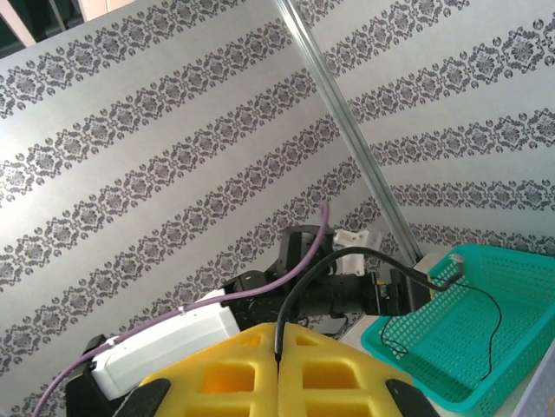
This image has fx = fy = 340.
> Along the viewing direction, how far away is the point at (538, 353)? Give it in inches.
It's 21.3in away.
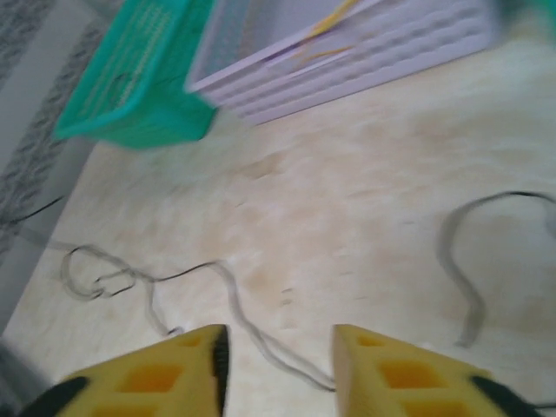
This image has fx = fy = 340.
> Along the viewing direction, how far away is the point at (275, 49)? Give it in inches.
It's 9.9in away.
